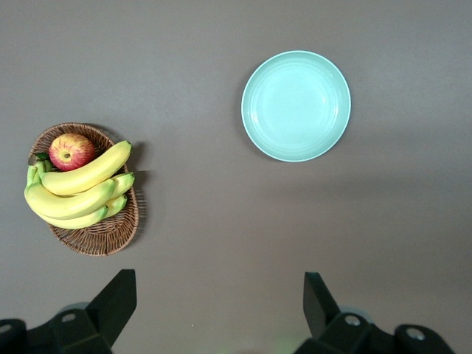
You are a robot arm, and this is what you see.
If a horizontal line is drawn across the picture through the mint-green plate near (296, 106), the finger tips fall below it.
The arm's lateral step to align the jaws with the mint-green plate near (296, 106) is 11.8 centimeters to the right.
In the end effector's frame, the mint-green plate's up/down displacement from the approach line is 16.8 centimeters up.
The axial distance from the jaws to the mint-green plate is 39.0 centimeters.
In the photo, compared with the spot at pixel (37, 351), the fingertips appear higher.
